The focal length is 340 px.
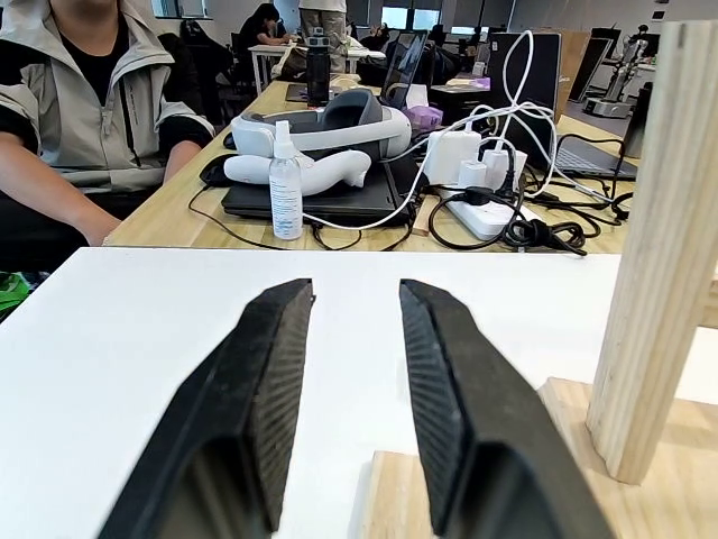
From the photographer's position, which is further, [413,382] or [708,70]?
[708,70]

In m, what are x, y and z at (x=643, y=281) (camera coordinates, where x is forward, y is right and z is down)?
(0.142, 0.120, 0.001)

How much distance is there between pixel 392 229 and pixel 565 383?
275 millimetres

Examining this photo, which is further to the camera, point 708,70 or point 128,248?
point 128,248

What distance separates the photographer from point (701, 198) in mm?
117

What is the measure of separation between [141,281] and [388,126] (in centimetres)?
41.7

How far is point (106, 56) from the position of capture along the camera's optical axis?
28.86 inches

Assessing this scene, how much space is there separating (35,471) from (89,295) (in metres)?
0.159

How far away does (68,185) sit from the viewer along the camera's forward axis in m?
0.595

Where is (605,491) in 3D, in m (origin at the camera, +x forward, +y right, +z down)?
(0.174, 0.128, 0.109)

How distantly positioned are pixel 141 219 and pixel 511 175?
0.499 metres

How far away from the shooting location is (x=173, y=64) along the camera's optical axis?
31.66 inches

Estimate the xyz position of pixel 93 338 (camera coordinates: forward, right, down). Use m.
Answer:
(0.263, -0.203, 0.046)

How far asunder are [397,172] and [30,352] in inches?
18.70

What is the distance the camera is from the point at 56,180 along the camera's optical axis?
0.587 metres

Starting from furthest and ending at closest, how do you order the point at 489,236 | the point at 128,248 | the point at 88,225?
the point at 88,225
the point at 489,236
the point at 128,248

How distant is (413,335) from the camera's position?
8.3cm

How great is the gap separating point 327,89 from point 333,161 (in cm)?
80.4

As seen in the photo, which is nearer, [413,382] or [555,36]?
[413,382]

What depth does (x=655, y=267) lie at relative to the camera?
13.6 cm

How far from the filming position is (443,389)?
0.060m

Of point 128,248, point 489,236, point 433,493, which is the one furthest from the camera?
point 489,236

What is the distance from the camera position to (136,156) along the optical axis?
814mm
